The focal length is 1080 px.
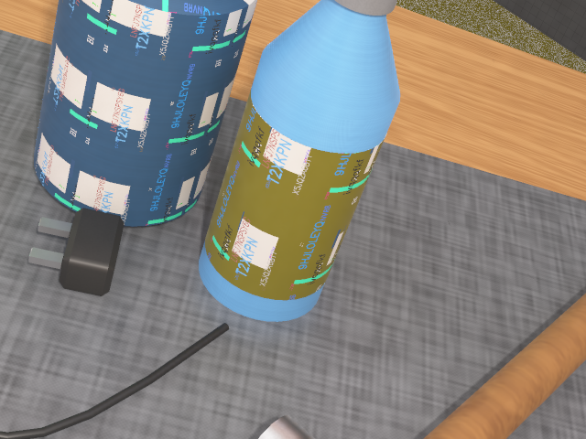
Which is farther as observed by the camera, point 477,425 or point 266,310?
point 266,310

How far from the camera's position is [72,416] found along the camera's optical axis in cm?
44.2

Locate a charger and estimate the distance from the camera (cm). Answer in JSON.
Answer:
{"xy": [83, 251], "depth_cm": 49.2}

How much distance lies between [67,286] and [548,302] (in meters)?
0.26

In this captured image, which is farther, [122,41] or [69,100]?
[69,100]

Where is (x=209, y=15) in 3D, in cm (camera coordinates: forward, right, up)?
(46.6, -3.6, 8.8)

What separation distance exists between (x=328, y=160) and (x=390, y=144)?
0.21 metres

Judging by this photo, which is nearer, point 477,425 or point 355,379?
point 477,425

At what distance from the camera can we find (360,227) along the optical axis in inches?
23.48

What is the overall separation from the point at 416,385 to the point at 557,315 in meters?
0.11

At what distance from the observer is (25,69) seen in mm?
621

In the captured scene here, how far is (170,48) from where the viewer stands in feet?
1.54

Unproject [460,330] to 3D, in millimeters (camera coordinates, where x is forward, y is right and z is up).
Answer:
(554, 86, -57)

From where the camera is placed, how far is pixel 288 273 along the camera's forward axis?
1.643 ft

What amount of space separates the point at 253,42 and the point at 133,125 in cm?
24.0

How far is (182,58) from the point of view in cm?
47.6

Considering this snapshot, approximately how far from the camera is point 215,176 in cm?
59.4

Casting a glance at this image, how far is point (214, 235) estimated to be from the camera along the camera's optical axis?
0.51m
